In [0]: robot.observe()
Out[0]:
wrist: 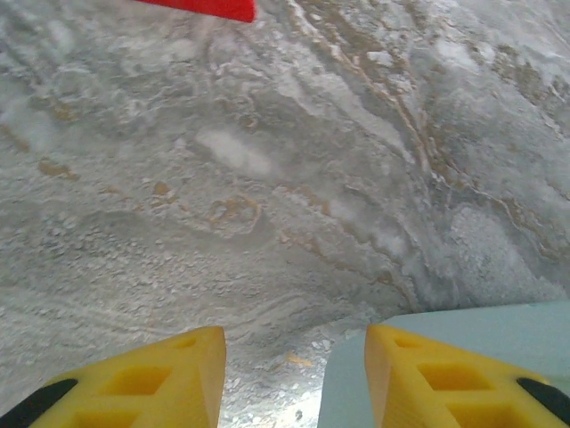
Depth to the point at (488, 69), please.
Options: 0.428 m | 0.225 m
0.225 m
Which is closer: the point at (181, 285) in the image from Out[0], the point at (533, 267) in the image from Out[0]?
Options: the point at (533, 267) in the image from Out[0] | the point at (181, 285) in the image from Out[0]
the point at (181, 285) in the image from Out[0]
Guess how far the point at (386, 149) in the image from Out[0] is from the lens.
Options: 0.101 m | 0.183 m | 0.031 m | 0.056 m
0.183 m
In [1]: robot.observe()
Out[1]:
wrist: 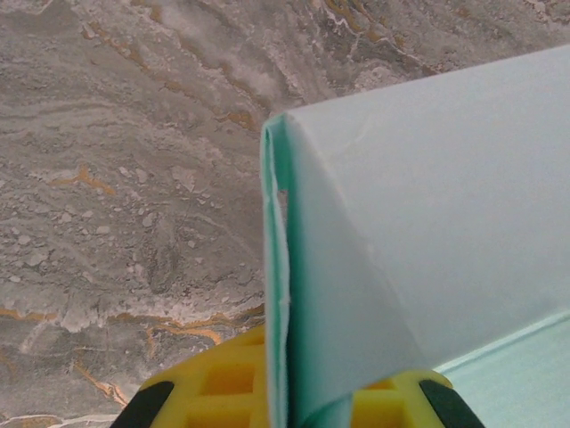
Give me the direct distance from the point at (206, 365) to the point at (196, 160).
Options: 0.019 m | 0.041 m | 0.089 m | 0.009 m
0.089 m
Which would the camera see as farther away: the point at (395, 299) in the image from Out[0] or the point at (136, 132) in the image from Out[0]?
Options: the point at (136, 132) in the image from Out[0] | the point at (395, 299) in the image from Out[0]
the point at (395, 299) in the image from Out[0]
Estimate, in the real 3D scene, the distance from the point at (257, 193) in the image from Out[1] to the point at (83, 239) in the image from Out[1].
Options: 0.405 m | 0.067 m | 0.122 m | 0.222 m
0.067 m
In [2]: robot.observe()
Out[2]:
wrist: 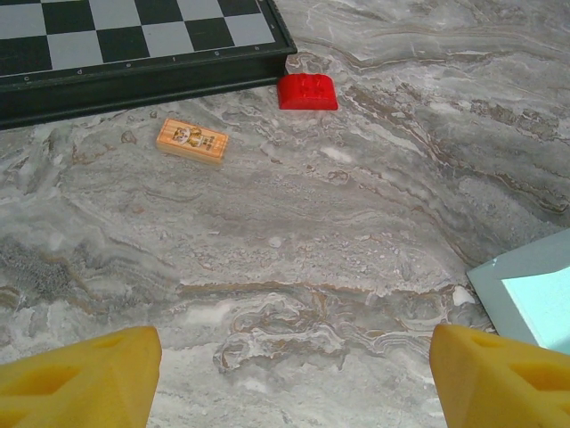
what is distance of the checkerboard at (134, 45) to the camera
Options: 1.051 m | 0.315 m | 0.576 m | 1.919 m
0.315 m
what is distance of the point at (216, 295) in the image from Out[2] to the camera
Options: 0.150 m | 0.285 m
0.285 m
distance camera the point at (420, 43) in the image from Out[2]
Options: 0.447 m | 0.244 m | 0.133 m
0.447 m
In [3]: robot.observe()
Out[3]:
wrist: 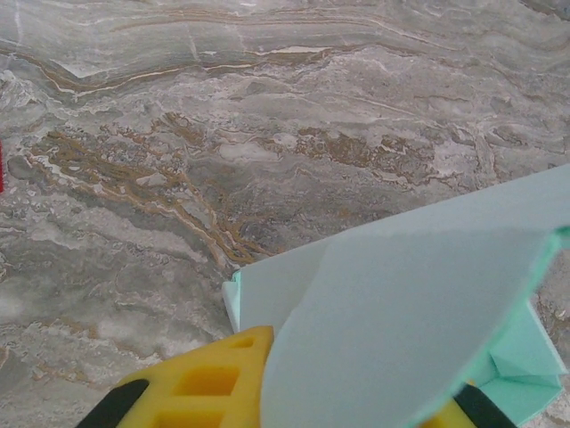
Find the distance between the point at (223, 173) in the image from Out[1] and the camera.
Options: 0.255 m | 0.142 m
0.142 m
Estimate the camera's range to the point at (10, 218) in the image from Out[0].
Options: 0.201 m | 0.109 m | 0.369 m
0.109 m
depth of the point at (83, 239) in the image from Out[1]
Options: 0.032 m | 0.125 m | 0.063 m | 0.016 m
0.125 m
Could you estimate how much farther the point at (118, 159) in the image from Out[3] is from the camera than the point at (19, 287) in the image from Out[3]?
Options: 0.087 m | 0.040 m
0.040 m
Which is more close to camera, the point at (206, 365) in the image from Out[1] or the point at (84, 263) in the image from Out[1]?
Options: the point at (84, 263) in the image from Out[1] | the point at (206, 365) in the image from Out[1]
the point at (206, 365) in the image from Out[1]
